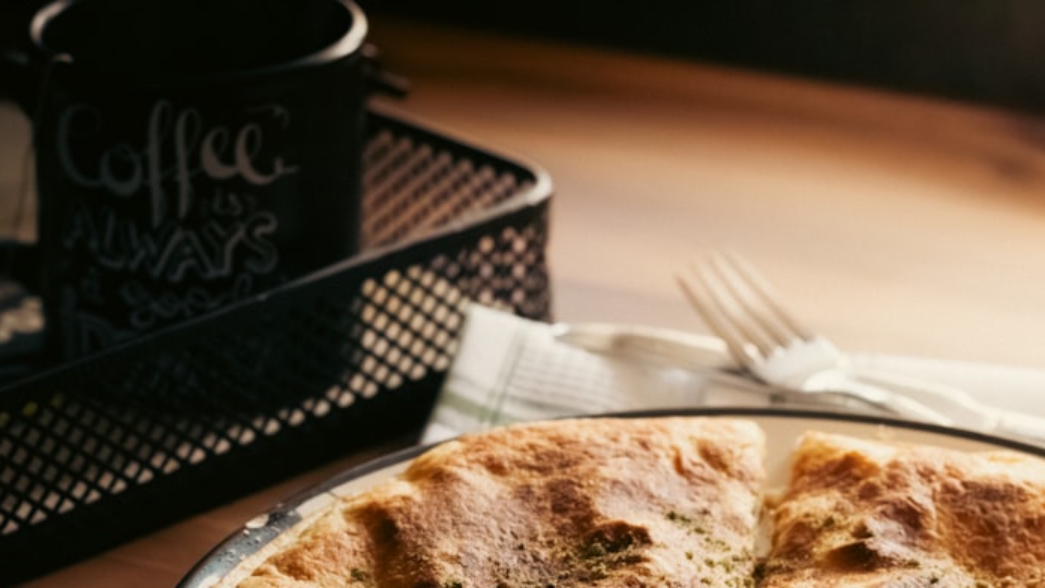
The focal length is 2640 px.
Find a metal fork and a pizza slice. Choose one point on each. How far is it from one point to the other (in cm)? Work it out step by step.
Metal fork: at (795, 344), depth ≈ 77.2 cm
Pizza slice: at (526, 567), depth ≈ 63.2 cm
Offset in the image plane ≈ 10.4 cm
Depth offset = 77.2 − 63.2 = 14.0 cm
Straight-line distance = √(offset in the image plane² + depth offset²) = √(10.4² + 14.0²) = 17.4 cm
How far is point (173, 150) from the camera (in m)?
0.720
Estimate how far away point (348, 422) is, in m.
0.757
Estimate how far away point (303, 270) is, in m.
0.757
